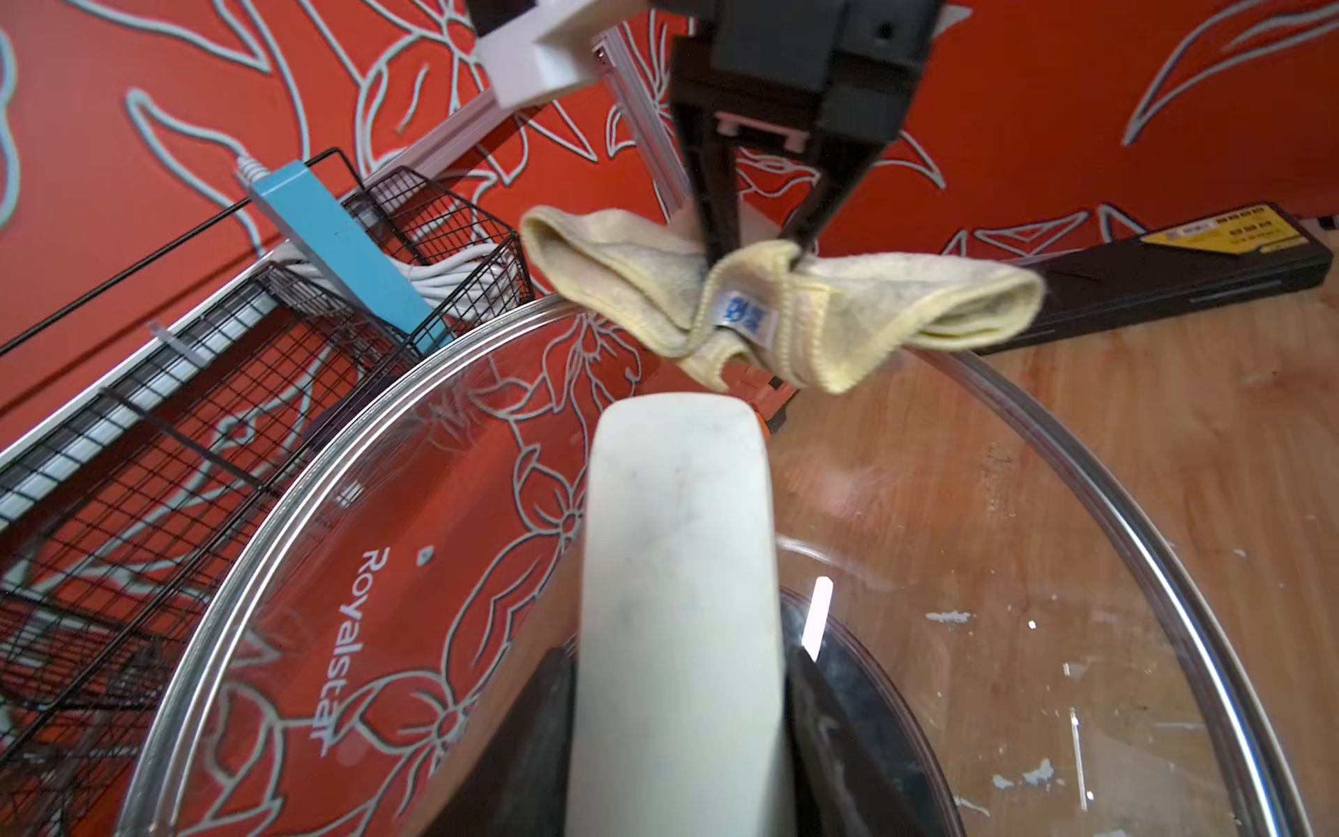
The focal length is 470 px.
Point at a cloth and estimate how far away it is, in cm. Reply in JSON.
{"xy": [811, 318], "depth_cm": 14.9}
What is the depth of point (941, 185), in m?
0.576
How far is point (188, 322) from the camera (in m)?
0.333
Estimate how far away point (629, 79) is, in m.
0.641
